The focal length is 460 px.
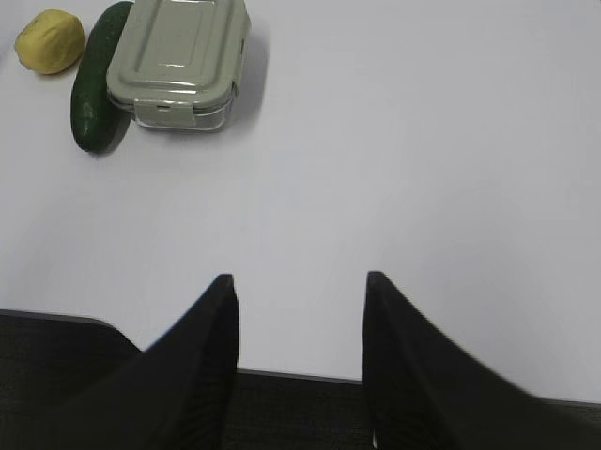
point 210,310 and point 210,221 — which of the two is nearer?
point 210,310

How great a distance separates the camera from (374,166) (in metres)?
0.393

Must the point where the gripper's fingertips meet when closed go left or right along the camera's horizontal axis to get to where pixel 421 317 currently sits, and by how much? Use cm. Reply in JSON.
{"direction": "right", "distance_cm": 2.5}

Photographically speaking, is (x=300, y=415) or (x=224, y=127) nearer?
(x=224, y=127)

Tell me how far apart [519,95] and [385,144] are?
0.142 m

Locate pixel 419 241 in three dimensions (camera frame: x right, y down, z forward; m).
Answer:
(0.091, 0.026, 0.359)

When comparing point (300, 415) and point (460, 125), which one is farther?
point (300, 415)

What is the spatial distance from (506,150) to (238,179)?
23.3 centimetres

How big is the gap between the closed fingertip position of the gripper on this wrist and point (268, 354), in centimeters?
21.0

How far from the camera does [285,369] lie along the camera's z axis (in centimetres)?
31.2

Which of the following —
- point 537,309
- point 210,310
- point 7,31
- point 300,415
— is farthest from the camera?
point 300,415

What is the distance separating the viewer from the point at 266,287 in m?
0.340

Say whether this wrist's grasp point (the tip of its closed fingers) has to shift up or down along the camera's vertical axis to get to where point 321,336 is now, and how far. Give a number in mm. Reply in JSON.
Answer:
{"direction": "down", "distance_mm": 64}

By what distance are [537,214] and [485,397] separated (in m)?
0.345

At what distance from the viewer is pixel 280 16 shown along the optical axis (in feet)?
1.600

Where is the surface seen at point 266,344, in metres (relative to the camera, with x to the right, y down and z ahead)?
(-0.025, 0.095, 0.320)

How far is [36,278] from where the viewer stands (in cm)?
34.4

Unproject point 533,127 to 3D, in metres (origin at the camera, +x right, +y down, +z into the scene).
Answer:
(0.206, -0.072, 0.414)

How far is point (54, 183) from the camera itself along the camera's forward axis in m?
0.385

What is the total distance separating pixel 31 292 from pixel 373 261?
253 mm

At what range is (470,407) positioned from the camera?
6.4cm

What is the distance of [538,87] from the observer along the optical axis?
17.25 inches

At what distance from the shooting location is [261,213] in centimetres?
37.1

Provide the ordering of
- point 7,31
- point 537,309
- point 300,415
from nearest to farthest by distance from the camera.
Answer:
point 537,309
point 7,31
point 300,415

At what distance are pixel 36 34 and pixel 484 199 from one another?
1.362ft

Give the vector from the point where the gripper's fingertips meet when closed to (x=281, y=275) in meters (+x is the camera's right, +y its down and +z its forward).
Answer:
(-0.015, 0.025, 0.224)

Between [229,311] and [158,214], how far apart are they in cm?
28.8
